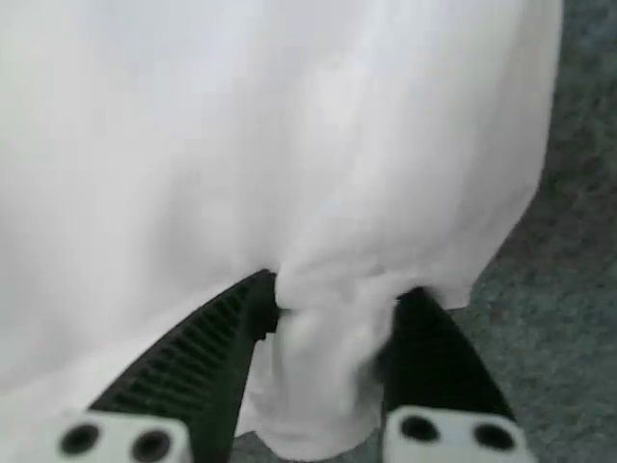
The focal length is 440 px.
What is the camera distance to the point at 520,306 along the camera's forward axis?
0.418 feet

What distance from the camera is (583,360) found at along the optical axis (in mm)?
136

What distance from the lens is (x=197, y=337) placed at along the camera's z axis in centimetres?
9.9

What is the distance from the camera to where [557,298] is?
4.93 inches

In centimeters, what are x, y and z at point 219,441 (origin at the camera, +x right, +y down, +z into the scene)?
(-1.7, 4.4, 8.9)

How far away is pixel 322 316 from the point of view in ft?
0.395

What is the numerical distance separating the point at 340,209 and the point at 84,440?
0.237ft

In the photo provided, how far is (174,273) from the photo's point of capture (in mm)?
137

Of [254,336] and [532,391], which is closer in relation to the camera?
[254,336]

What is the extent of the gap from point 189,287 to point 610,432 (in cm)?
15.4

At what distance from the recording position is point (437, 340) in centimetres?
9.9

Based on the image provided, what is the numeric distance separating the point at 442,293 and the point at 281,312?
0.147 feet

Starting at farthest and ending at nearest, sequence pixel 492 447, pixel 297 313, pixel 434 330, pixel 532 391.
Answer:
pixel 532 391 → pixel 297 313 → pixel 434 330 → pixel 492 447

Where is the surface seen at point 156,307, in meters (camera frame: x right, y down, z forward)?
(-0.048, 0.026, 0.143)

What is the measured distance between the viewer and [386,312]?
0.117 meters

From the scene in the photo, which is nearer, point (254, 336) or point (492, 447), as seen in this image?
point (492, 447)

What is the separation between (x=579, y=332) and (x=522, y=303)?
22mm

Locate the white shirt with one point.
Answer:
(290,146)
